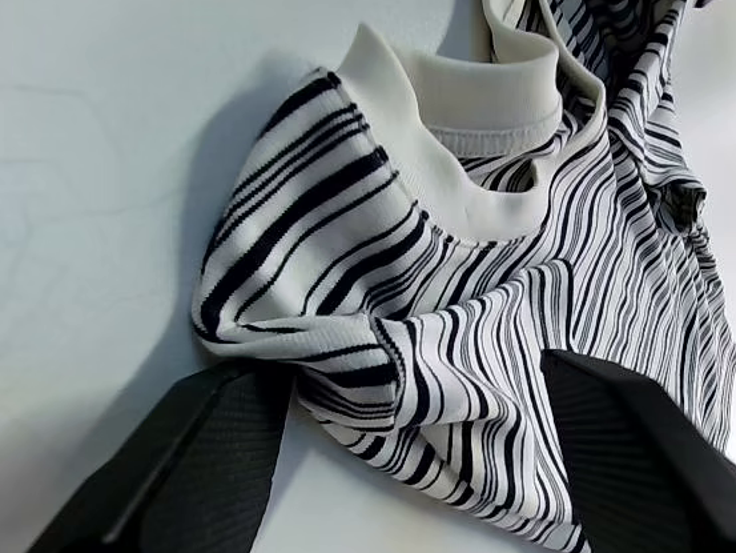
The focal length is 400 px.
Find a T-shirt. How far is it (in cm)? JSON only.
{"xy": [439, 219], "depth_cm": 11.4}
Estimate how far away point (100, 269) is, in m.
0.074
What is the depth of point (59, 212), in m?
0.070
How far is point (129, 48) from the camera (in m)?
0.076
